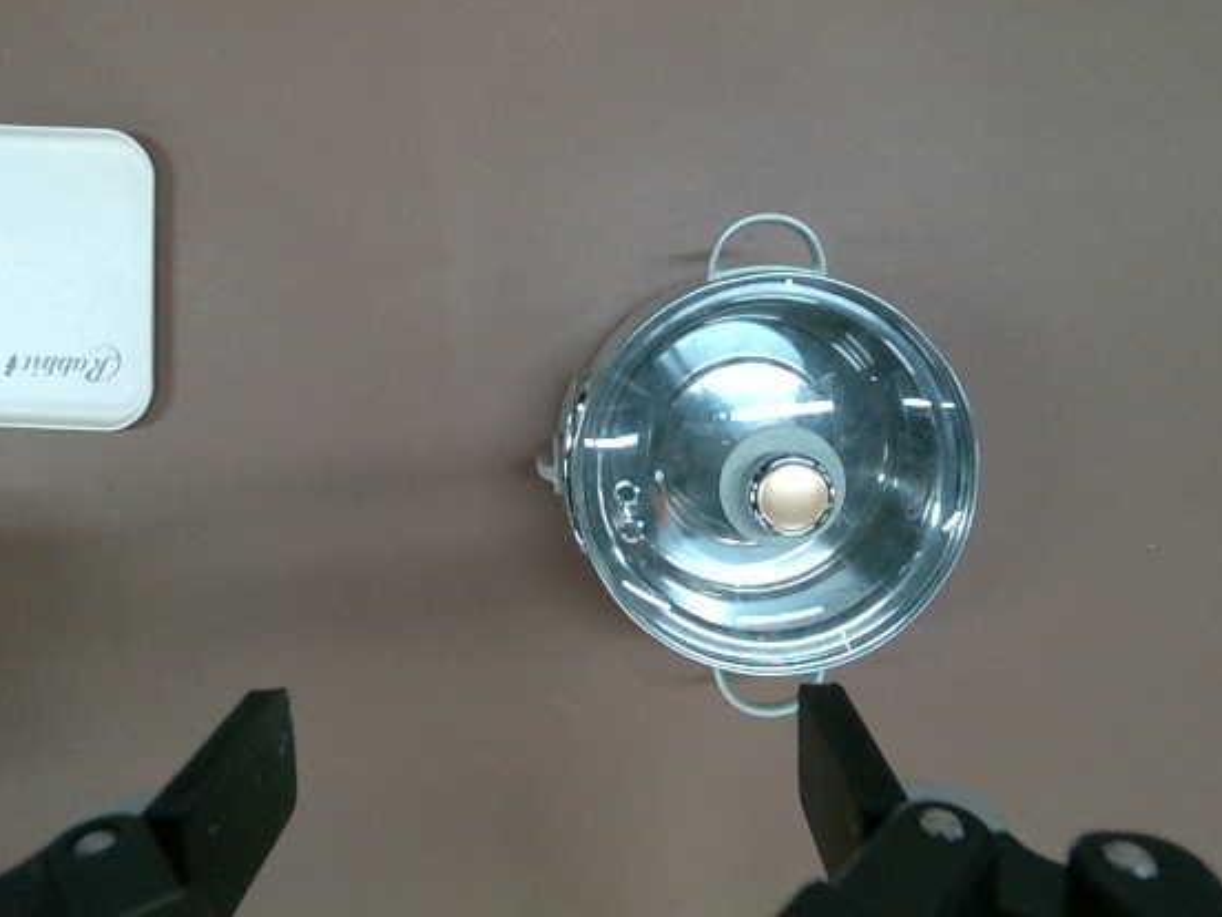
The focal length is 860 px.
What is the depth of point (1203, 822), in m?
0.67
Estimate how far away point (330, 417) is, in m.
0.64
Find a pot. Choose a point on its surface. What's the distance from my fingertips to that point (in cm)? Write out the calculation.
Where the fingertips would meet: at (546, 701), depth ~ 16.4 cm
Pot: at (771, 499), depth ~ 46.6 cm
Ahead = object depth - fingertip depth = 46.6 - 16.4 = 30.2 cm
Right of the fingertips ~ 10.2 cm
Down from the fingertips ~ 0.0 cm
Straight-line distance = sqrt(ahead**2 + right**2 + down**2) = sqrt(30.2**2 + 10.2**2 + 0.0**2) = 31.9 cm
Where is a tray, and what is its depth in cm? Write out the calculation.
Position in the image: (18, 275)
Edge pixels: (19, 425), (24, 126)
Span in pixels = sqrt((24 - 19)**2 + (425 - 126)**2) = 299 px
True span ~ 22.0 cm
Distance from the camera = focal length * true span / span in pixels = 860 * 22.0 / 299 = 63.3 cm
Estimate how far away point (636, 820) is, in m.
0.67
